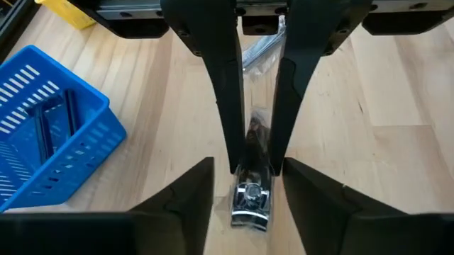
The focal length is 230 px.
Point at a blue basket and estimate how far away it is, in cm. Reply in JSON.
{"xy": [38, 184], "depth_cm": 17.4}
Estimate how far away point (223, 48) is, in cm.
9.7
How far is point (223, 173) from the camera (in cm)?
20.4
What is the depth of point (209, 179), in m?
0.091
